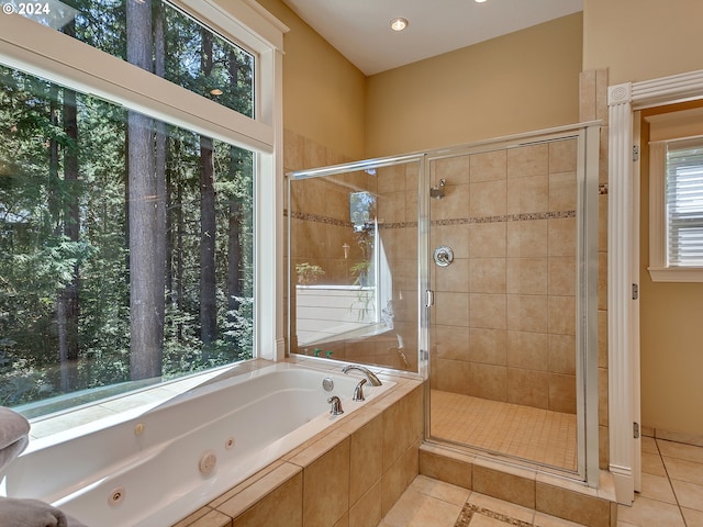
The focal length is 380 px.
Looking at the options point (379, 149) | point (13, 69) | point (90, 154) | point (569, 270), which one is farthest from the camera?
point (379, 149)

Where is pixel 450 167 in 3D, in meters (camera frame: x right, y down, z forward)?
(0.68, -0.65, 2.59)

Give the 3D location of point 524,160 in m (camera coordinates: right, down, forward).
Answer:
(1.09, -0.65, 2.40)

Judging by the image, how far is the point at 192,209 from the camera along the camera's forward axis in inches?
85.9

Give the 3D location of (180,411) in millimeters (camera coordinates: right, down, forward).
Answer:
(-787, 681, 1754)

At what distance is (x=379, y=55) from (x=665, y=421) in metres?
3.41

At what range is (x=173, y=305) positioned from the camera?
207 cm

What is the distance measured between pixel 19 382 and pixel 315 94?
2491mm

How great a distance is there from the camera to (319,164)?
9.67 feet

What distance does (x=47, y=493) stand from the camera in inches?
51.4

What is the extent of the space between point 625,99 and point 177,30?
237 centimetres

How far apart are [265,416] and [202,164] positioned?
1493 millimetres

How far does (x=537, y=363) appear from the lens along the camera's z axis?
2.62 metres

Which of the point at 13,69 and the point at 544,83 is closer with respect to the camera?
the point at 13,69

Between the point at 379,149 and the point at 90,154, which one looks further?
the point at 379,149

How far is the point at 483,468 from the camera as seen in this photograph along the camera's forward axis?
76.0 inches

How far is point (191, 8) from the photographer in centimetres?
210

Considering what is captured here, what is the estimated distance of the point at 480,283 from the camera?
2.82 m

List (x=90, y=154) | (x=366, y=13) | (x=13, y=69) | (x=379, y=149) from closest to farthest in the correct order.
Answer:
(x=13, y=69) < (x=90, y=154) < (x=366, y=13) < (x=379, y=149)

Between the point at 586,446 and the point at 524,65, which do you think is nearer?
the point at 586,446

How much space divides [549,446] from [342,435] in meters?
1.31

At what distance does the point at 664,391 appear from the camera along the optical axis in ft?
8.39

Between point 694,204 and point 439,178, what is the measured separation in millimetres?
1678
